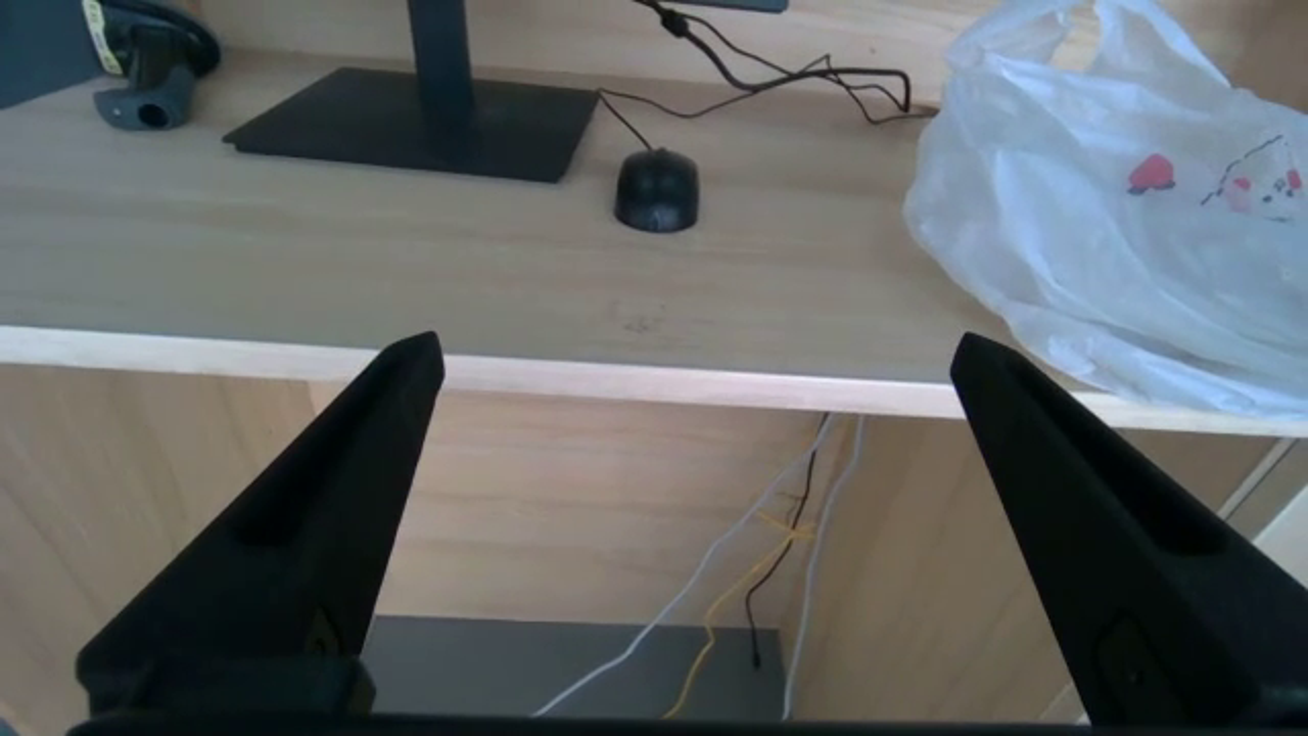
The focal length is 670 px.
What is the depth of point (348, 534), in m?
0.09
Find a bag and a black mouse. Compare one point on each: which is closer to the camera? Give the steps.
Bag: at (1106, 207), depth ≈ 27.4 cm
Black mouse: at (657, 207), depth ≈ 38.2 cm
Compare the depths: 27.4 < 38.2
Closer: bag
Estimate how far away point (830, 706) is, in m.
0.91
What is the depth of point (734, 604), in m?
1.10
